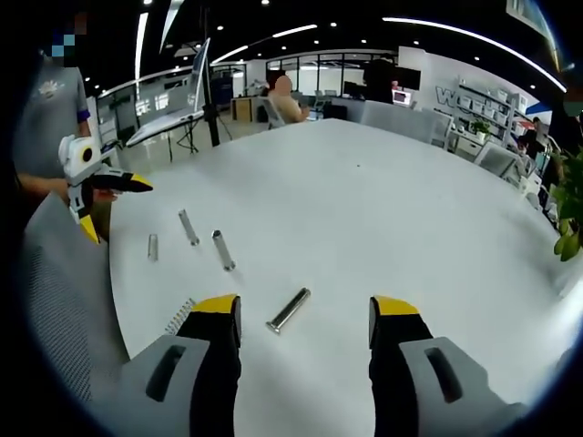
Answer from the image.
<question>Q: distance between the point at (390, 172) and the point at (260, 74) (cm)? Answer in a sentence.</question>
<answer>The point at (390, 172) and the point at (260, 74) sit about 651.0 centimetres from each other.</answer>
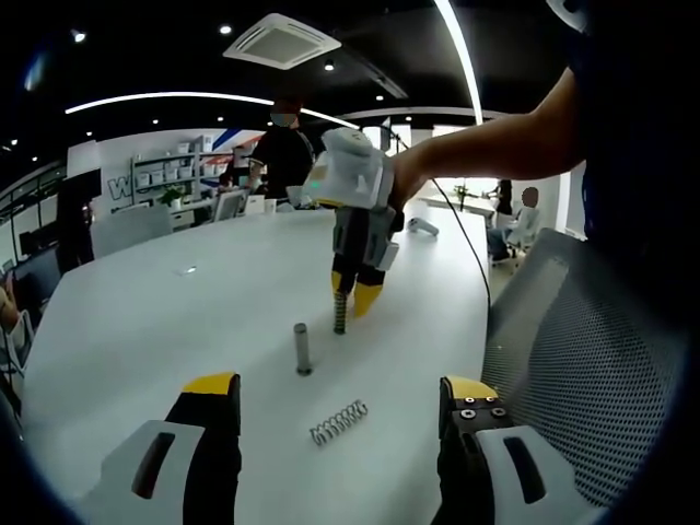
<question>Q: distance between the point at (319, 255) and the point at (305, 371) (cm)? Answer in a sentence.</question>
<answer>The point at (319, 255) and the point at (305, 371) sit about 38.9 centimetres from each other.</answer>
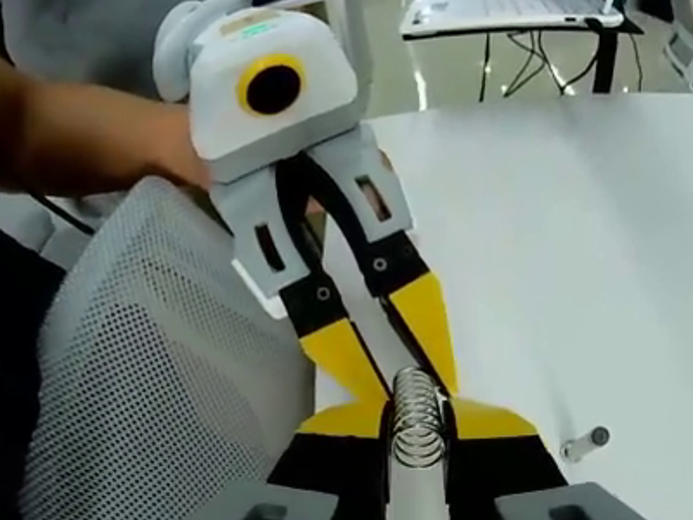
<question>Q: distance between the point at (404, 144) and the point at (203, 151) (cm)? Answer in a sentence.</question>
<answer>The point at (404, 144) and the point at (203, 151) sit about 33.2 centimetres from each other.</answer>
